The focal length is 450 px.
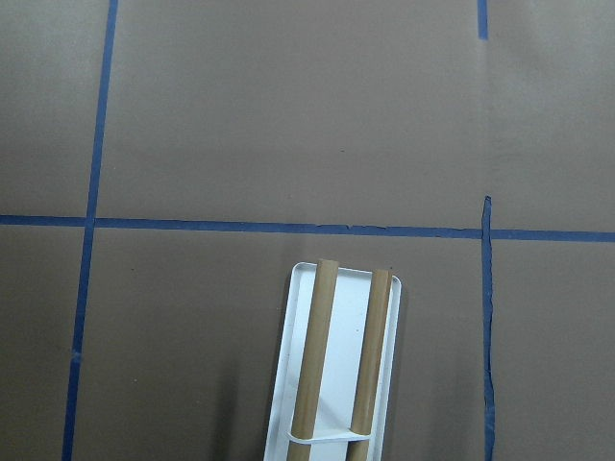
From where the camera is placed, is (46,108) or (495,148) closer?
(495,148)

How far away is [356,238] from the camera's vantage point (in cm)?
44.7

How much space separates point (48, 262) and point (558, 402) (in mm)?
519

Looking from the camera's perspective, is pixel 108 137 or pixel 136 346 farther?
pixel 108 137

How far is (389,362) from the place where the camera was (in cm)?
42.6

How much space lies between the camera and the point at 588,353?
420 mm

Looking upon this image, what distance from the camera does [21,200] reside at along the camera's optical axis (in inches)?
18.51

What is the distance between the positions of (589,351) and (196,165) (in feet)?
1.396

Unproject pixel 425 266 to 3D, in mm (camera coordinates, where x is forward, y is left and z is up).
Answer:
(439, -115, -33)

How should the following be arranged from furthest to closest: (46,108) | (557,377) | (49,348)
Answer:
(46,108), (49,348), (557,377)

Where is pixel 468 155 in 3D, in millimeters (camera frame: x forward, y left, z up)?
(452, -162, 79)

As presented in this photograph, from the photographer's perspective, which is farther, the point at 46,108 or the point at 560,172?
the point at 46,108

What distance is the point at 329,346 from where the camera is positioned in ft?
1.423

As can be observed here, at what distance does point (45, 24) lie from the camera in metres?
0.498

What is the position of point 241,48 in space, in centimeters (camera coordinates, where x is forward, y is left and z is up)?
(48.1, 7.1, 19.9)

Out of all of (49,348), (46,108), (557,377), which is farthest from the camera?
(46,108)

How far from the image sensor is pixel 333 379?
16.86 inches

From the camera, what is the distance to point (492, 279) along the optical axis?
0.434 m

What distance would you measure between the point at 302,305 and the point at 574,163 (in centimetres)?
30.6

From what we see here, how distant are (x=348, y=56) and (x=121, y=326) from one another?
1.191 ft

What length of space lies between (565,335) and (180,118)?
0.441 meters

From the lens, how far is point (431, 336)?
0.430 meters

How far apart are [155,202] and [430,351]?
1.030ft
